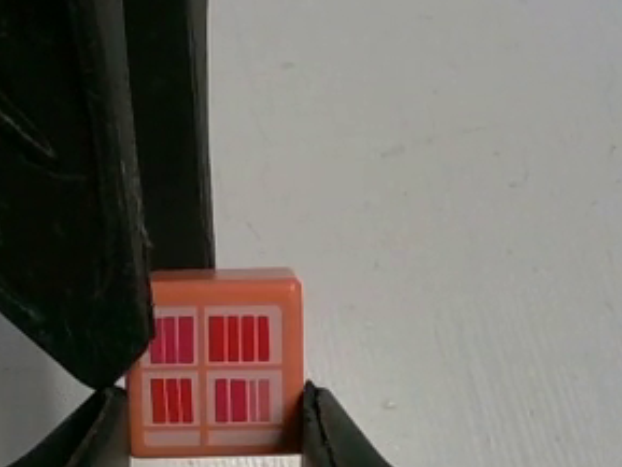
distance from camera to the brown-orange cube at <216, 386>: 14.1 cm
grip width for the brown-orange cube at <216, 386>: 2.7 cm
